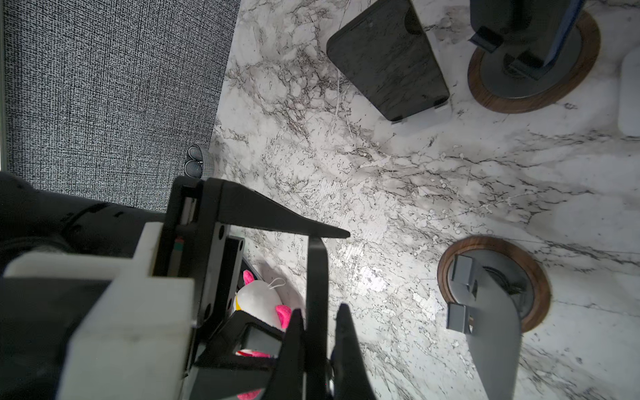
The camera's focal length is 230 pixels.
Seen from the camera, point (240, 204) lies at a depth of 0.115m.
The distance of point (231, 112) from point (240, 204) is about 0.539m.
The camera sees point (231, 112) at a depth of 0.572m.
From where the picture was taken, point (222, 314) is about 0.145m away.
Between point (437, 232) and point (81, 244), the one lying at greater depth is point (437, 232).
